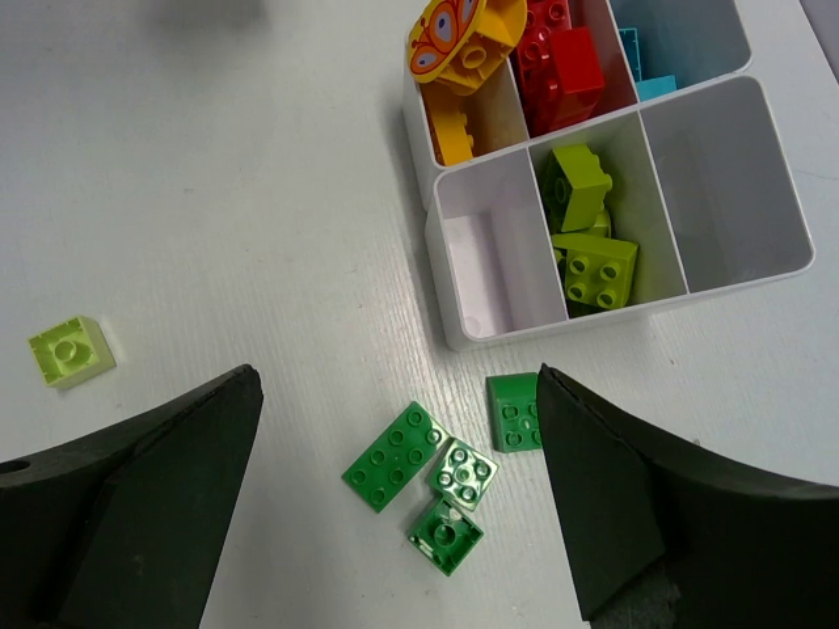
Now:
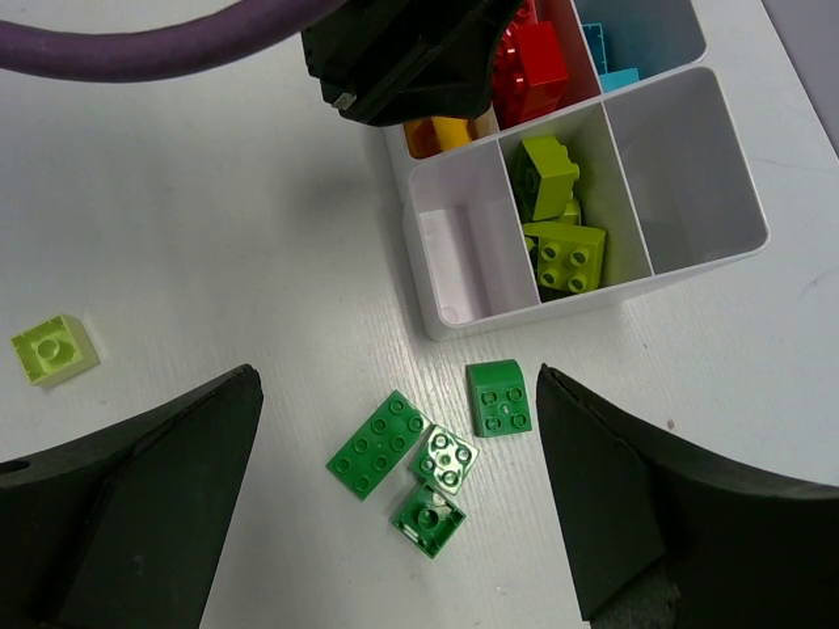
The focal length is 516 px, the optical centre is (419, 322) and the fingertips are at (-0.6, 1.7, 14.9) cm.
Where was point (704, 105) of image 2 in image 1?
[747, 116]
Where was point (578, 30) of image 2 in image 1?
[615, 36]
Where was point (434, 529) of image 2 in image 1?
[451, 546]
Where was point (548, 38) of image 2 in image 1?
[584, 44]
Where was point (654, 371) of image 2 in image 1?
[681, 388]
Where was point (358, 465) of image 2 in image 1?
[374, 478]
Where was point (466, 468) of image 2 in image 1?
[484, 483]
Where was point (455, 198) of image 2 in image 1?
[480, 205]
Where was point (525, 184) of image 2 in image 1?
[554, 193]
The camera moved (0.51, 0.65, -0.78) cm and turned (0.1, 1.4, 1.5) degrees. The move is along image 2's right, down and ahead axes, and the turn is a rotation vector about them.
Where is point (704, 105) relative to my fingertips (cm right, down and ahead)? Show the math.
Same point in image 1: (747, 116)
Lens distortion: small
Without the rotation = (747, 116) rotated by (-0.1, -1.4, -1.5) degrees = (724, 112)
Parallax in x = 724 − 704 = 20 px
Pixels from centre = 724 − 419 = 305 px
Depth = (focal length × move right − pixels from centre × move ahead) ÷ parallax = (516 × 0.51 − 305 × (-0.78)) ÷ 20 = (263.16 − (-237.9)) ÷ 20 = 501.06 ÷ 20 = 25.1 cm
Right of the camera ≈ 14.1 cm
Down from the camera ≈ -10.7 cm
Offset = (right, down, depth) − fingertips = (14.1, -10.7, 25.1) − (-0.6, 1.7, 14.9) = (14.7, -12.4, 10.2) cm
Between the fingers? no
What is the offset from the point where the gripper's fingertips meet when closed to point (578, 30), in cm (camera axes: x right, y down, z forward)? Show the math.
Same point in image 1: (615, 36)
Lens distortion: small
Without the rotation = (615, 36) rotated by (-0.1, -1.4, -1.5) degrees = (593, 35)
Parallax in x = 593 − 578 = 15 px
Pixels from centre = 593 − 419 = 174 px
Depth = (focal length × move right − pixels from centre × move ahead) ÷ parallax = (516 × 0.51 − 174 × (-0.78)) ÷ 15 = (263.16 − (-135.72)) ÷ 15 = 398.88 ÷ 15 = 26.6 cm
Right of the camera ≈ 8.3 cm
Down from the camera ≈ -15.2 cm
Offset = (right, down, depth) − fingertips = (8.3, -15.2, 26.6) − (-0.6, 1.7, 14.9) = (8.9, -16.9, 11.7) cm
Between the fingers? no
